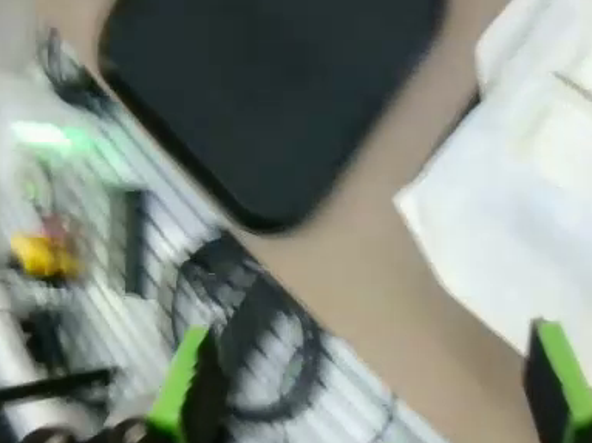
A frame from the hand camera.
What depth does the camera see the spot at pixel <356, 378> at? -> ~0.589 metres
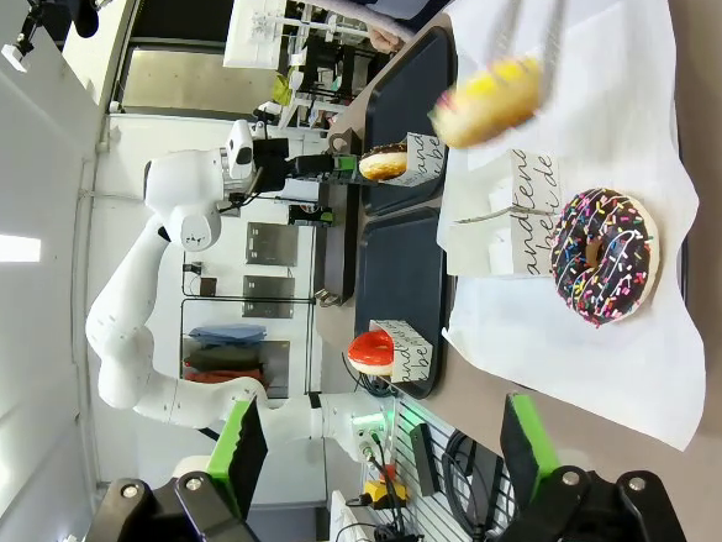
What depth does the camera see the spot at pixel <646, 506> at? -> ~0.071 metres
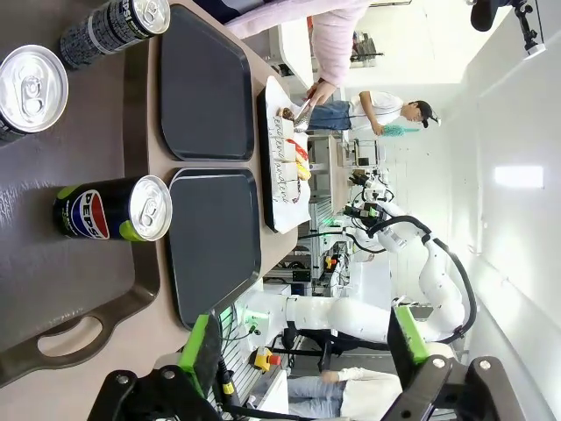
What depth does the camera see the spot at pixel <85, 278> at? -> ~0.288 metres
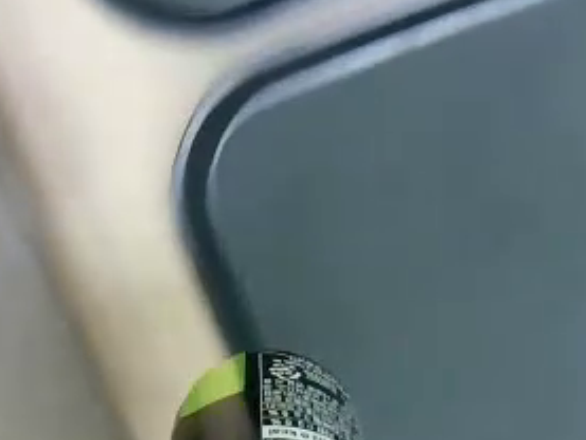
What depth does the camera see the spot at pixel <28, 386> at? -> ~0.310 metres
